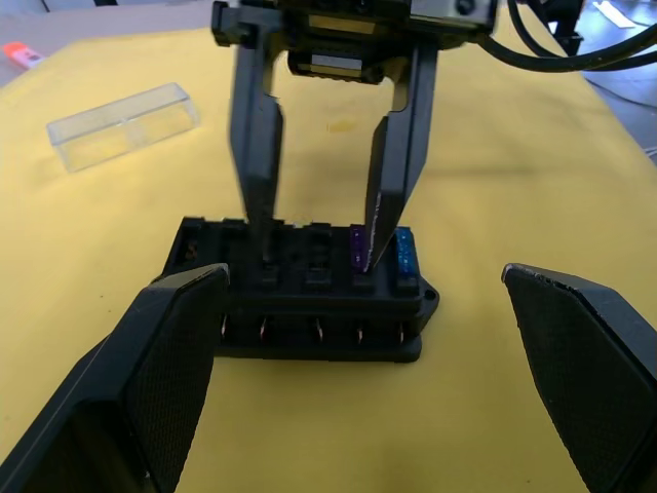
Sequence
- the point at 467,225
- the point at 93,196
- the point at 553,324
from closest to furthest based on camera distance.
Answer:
the point at 553,324 → the point at 467,225 → the point at 93,196

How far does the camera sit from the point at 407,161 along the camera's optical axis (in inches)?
5.21

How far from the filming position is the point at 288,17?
0.437 ft

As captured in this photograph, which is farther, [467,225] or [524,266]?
[467,225]

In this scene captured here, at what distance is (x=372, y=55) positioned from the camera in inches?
5.84

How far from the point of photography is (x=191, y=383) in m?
0.077

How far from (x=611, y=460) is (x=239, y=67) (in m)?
0.139

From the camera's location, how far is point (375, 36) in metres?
0.135

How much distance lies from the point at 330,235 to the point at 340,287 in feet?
0.071

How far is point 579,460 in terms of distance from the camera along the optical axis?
7.1cm

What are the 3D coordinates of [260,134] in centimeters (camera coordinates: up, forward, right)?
(3.6, 13.6, -2.2)

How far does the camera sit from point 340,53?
0.150m

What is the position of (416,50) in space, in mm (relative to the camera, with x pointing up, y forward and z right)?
(63, 133, 29)

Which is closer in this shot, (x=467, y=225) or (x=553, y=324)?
(x=553, y=324)

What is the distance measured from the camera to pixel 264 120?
13.6 cm

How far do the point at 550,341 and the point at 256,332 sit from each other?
9.3 cm

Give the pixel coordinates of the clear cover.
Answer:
(122, 126)

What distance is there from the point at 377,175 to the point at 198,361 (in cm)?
8.4
